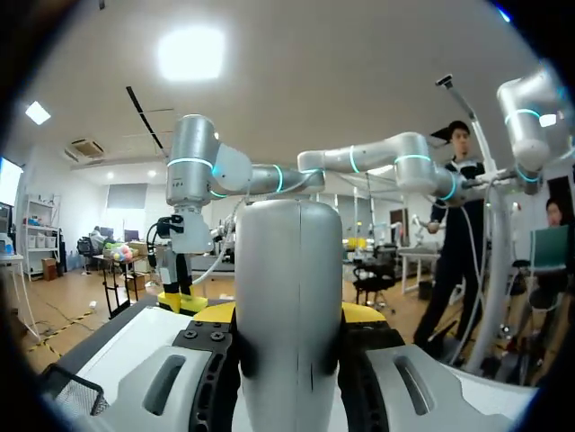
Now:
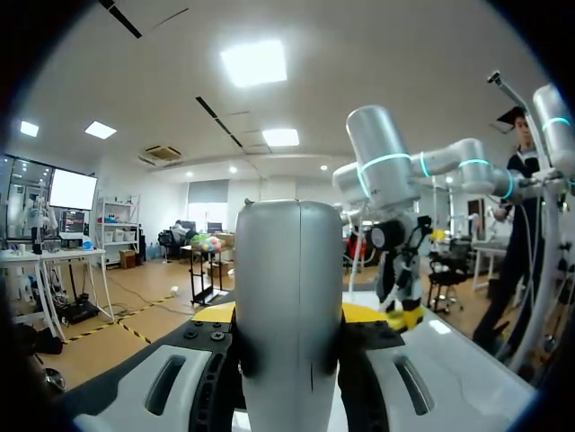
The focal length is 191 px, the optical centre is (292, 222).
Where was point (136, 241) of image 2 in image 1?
[56, 248]
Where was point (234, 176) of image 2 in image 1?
[152, 181]
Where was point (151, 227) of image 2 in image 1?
[70, 233]
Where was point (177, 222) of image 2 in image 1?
[95, 229]
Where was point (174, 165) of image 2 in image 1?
[96, 163]
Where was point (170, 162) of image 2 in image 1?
[92, 159]
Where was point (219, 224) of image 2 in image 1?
[136, 232]
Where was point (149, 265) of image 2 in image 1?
[70, 276]
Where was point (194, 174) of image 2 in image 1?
[115, 175]
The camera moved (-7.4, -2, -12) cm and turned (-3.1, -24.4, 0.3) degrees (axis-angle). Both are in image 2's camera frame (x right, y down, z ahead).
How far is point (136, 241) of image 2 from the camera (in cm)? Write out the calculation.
Match in image 1: (56, 248)
Lens distortion: too large to triangulate
Depth ≈ 345.1 cm
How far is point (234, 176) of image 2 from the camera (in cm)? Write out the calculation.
Match in image 1: (152, 181)
Lens distortion: too large to triangulate
Depth ≈ 503.6 cm
